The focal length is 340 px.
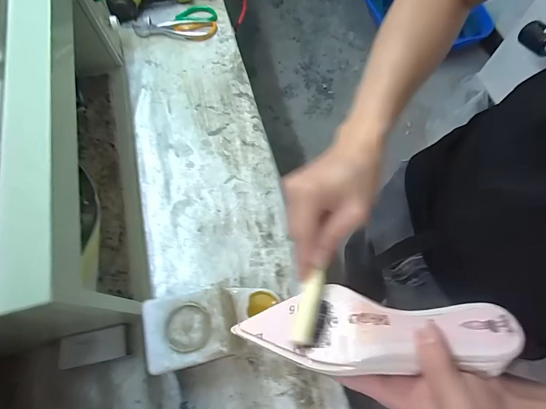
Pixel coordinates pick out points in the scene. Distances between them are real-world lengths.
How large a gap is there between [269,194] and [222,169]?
0.363 ft

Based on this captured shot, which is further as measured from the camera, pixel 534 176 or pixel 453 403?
pixel 534 176

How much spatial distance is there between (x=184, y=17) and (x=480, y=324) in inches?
33.85

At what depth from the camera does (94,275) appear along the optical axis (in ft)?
1.750

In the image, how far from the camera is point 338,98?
1.518 meters

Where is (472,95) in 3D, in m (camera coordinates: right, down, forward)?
(0.829, -0.453, 1.385)

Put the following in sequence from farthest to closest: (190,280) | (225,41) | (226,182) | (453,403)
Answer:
(225,41) > (226,182) > (190,280) > (453,403)

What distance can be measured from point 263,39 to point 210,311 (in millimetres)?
1484

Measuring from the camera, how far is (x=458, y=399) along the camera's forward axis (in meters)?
0.249

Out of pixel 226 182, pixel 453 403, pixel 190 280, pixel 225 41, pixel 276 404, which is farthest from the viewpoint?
pixel 225 41

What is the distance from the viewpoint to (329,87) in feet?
4.996

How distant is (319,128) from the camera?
58.32 inches

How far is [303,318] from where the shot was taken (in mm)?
295

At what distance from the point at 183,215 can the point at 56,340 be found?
291mm

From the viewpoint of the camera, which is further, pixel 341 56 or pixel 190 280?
pixel 341 56

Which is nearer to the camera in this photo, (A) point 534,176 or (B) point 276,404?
(A) point 534,176

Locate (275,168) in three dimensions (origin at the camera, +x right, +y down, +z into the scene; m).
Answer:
(0.004, -0.075, 0.696)

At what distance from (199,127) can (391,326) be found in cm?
57.6

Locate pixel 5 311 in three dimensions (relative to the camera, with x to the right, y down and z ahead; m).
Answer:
(-0.263, 0.105, 0.332)

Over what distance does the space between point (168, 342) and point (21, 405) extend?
0.292 meters

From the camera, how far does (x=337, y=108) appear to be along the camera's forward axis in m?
1.500

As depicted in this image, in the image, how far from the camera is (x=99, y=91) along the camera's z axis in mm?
715

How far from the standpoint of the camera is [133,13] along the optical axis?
0.803 m
